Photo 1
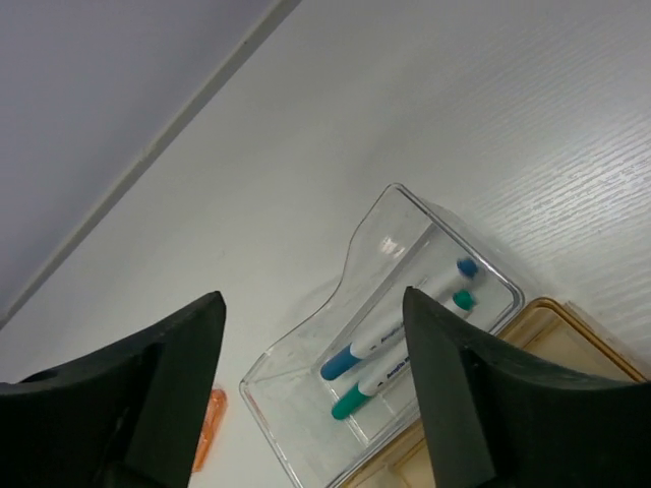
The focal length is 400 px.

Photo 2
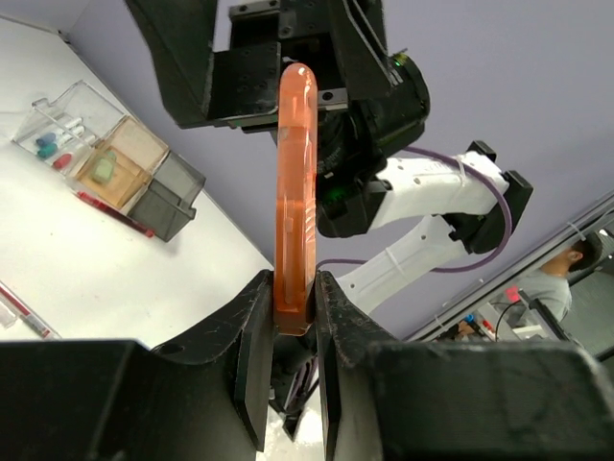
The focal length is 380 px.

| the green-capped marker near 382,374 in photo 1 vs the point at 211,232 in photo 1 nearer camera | The green-capped marker near 382,374 in photo 1 |
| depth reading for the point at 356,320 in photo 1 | 11 in |
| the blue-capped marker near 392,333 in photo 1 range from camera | 10 in |
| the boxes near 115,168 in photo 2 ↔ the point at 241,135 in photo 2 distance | 14 in |
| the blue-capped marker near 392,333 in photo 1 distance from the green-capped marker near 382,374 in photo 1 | 1 in |
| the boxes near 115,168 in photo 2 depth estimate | 20 in |
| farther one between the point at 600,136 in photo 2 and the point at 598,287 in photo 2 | The point at 598,287 in photo 2 |
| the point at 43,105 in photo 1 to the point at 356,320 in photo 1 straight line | 14 in |
